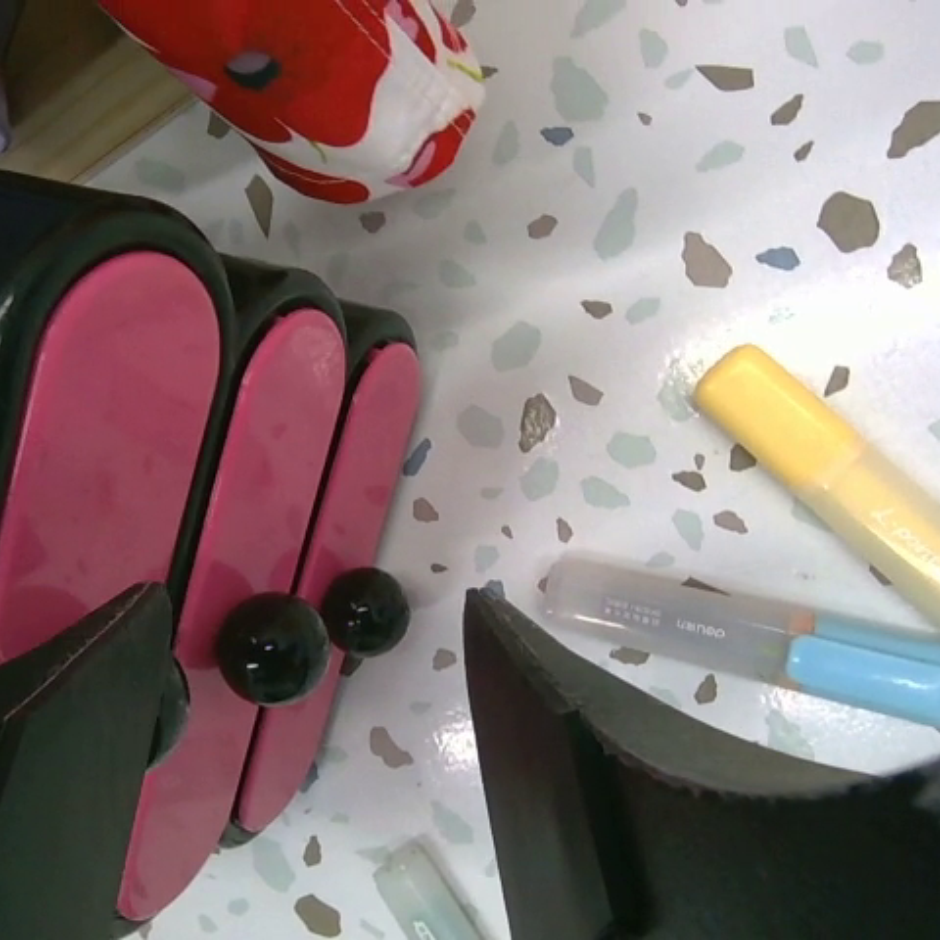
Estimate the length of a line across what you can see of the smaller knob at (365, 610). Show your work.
Physical span ~ 2.9 cm
Edge pixels: (352, 570), (380, 654)
Apparent span = sqrt((380 - 352)**2 + (654 - 570)**2) = 89 px
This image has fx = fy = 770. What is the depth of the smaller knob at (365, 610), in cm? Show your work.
Depth = focal length * physical span / apparent span = 770 * 2.9 / 89 = 25.1 cm
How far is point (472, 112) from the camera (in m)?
0.172
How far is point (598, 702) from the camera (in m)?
0.088
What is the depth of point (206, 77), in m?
0.143
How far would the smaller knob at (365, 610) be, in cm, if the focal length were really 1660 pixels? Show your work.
Depth = focal length * physical span / apparent span = 1660 * 2.9 / 89 = 54.1 cm
